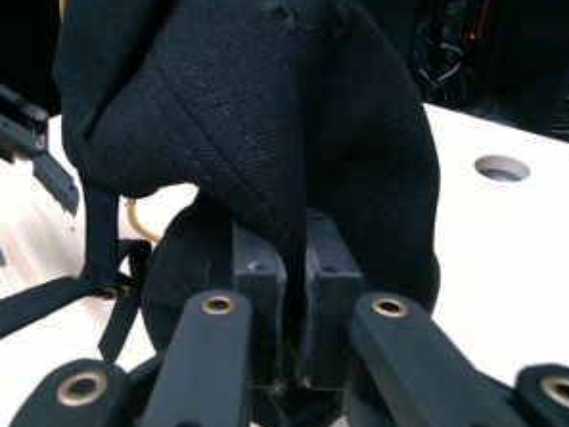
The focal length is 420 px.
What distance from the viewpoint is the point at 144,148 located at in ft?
0.288

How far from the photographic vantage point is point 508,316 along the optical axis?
12.01 inches

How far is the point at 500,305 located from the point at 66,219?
1.318 ft

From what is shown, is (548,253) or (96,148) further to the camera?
(548,253)

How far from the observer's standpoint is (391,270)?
0.404ft

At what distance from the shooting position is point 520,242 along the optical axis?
0.359 metres

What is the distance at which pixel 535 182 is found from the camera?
0.420 m

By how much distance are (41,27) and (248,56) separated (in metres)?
1.251

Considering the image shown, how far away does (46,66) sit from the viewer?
110.6 cm

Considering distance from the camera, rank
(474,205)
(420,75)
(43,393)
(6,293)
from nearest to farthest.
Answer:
(43,393) → (6,293) → (474,205) → (420,75)

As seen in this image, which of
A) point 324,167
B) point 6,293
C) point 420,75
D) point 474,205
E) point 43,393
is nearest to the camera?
point 43,393

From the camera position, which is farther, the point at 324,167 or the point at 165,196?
the point at 165,196

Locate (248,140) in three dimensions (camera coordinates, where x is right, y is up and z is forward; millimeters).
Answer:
(-7, 14, 80)

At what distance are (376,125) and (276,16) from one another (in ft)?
0.112

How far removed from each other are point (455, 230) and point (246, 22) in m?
0.334

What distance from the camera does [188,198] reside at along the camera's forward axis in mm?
431

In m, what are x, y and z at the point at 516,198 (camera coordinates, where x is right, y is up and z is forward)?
(0.208, 0.014, 0.402)

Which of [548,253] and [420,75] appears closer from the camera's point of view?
[548,253]

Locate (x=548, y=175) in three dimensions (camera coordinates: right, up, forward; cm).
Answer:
(25.2, 3.7, 42.9)

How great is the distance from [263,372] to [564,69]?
1.543 meters

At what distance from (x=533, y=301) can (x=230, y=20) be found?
31.5cm

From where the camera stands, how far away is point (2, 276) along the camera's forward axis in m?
0.359

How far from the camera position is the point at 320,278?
0.248 feet
